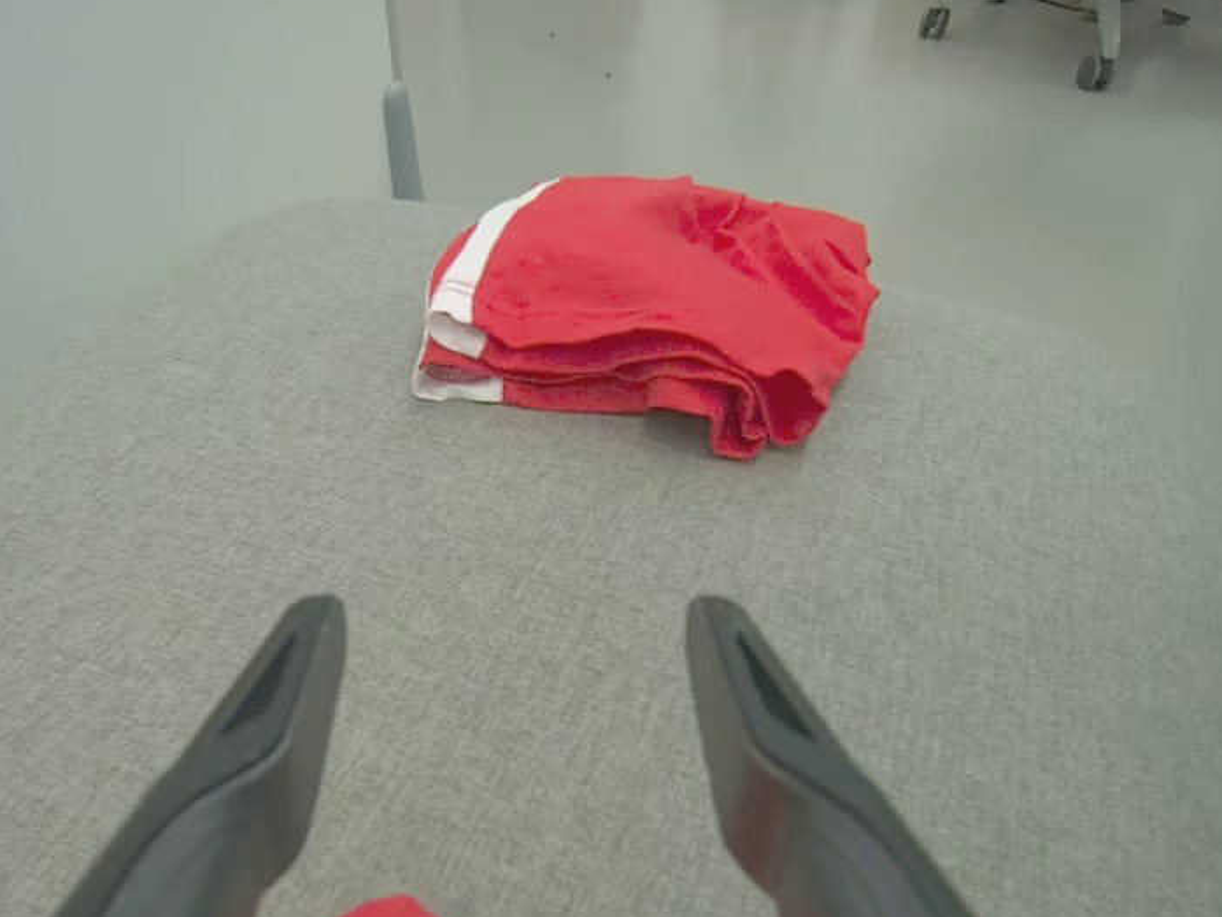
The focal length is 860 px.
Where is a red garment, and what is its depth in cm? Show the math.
Position in the image: (633, 293)
Opposite edges: (438, 266), (860, 346)
Apparent span = sqrt((860 - 438)^2 + (346 - 266)^2) = 430 px
Physical span ≈ 16.0 cm
Depth = focal length * physical span / apparent span = 860 * 16.0 / 430 = 32.0 cm
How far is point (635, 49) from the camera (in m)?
1.899
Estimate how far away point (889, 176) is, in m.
1.404
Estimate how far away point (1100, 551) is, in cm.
27.7
